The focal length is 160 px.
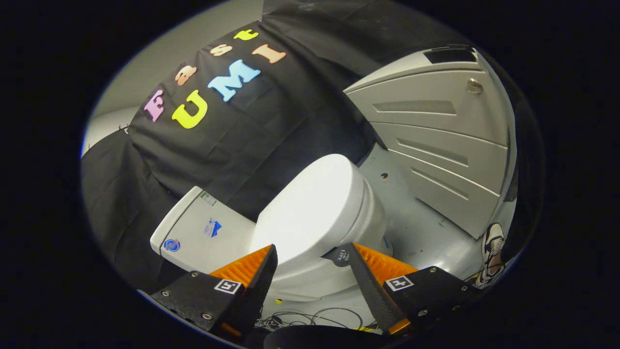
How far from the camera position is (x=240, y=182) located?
1057 mm

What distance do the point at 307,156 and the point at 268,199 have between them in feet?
1.537

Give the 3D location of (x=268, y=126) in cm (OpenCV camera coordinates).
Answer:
(-30.6, -41.8, 97.2)

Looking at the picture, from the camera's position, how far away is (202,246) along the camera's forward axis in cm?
32.0

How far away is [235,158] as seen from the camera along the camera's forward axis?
3.286 feet

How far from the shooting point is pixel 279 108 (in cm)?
94.5

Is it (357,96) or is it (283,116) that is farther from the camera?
(283,116)

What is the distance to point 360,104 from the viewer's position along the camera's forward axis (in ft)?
1.089

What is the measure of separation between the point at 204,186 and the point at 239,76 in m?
0.986

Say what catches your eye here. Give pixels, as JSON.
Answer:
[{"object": "white sneaker", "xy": [491, 251]}]

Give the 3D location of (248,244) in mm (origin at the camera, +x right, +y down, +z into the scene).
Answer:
(-213, 233, 443)

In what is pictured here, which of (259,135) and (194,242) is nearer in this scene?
(194,242)

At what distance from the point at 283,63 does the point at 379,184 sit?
44.79 inches

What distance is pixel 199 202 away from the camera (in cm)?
42.3

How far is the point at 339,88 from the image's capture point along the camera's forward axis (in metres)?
0.960

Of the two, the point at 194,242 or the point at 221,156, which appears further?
the point at 221,156

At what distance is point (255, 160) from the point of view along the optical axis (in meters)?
1.029

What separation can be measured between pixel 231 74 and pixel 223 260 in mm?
1300
